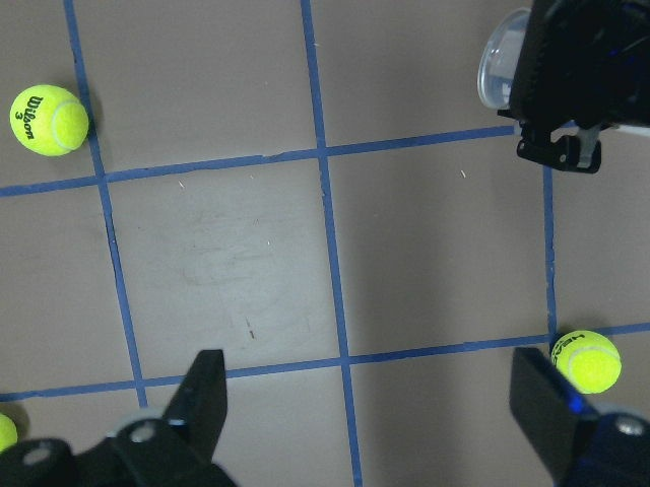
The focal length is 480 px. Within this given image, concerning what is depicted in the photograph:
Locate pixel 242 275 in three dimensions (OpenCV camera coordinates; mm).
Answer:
(-101, 38, 530)

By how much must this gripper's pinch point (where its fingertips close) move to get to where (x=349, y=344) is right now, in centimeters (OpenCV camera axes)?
(0.8, 7.9, 38.6)

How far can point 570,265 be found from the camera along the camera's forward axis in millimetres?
532

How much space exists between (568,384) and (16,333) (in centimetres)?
59.7

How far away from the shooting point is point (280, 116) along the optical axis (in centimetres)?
50.0

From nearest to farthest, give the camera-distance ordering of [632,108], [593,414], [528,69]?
[593,414]
[632,108]
[528,69]

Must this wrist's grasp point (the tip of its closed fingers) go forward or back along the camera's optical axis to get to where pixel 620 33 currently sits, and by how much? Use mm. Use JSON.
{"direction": "forward", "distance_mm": 82}

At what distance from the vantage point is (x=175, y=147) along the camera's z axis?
0.505 meters

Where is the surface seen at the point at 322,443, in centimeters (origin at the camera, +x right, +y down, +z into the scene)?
(-1.3, 24.2, 56.7)

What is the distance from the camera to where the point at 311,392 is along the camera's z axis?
55.5 centimetres

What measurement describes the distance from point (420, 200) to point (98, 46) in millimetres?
373

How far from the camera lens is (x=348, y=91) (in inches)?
19.57

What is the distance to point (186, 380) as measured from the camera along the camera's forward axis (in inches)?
4.89

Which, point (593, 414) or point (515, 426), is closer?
point (593, 414)

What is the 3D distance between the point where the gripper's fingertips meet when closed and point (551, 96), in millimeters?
184

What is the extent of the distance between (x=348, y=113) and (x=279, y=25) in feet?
0.367

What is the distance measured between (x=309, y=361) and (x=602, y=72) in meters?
0.413

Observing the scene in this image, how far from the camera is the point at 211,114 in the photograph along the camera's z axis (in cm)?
49.9

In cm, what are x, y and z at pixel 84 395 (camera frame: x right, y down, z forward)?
(-29.0, 17.9, 55.3)

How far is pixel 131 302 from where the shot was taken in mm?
534

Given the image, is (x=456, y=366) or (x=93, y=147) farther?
(x=456, y=366)

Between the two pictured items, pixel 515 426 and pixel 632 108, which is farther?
pixel 515 426

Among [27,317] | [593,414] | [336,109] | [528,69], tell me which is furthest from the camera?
[27,317]

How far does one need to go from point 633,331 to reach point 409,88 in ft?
1.239

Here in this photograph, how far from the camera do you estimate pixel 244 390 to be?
0.554 m

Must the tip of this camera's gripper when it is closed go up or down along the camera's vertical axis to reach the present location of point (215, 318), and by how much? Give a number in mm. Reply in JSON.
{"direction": "down", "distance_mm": 48}

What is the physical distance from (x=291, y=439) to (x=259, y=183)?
0.306m
